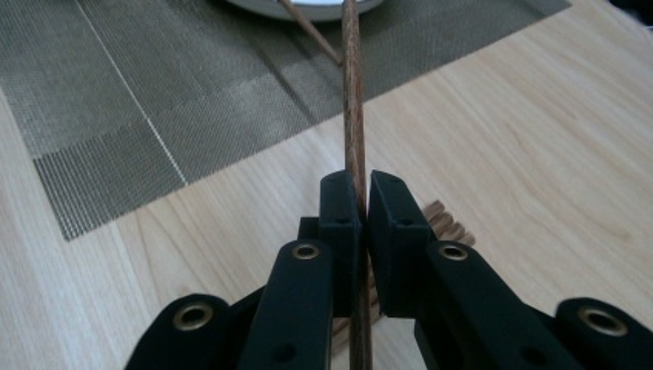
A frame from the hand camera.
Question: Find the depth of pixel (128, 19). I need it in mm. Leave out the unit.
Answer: 222

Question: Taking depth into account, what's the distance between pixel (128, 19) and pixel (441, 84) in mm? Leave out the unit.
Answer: 219

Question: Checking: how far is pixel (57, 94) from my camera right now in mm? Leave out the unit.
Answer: 185

